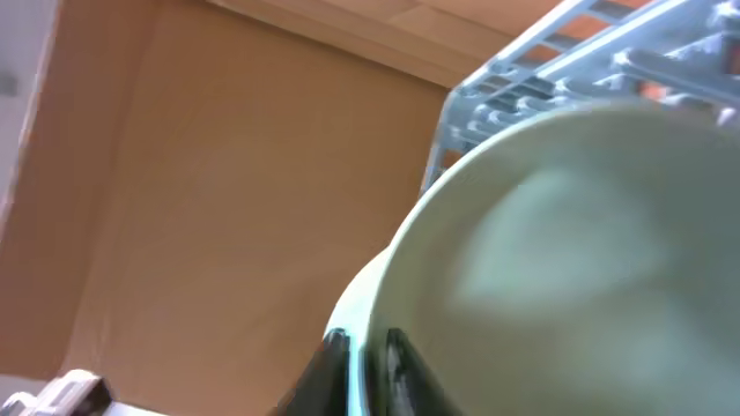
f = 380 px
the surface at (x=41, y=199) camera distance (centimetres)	61.4
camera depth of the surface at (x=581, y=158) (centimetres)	11.3
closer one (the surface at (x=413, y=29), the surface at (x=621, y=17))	surface at (x=621, y=17)
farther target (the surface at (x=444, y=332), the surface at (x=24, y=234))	surface at (x=24, y=234)
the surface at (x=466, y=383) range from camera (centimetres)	12.3
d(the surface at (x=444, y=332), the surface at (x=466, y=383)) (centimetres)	1.8
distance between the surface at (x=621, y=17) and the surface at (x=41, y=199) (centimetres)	80.6
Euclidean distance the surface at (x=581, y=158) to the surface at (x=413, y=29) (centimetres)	55.1
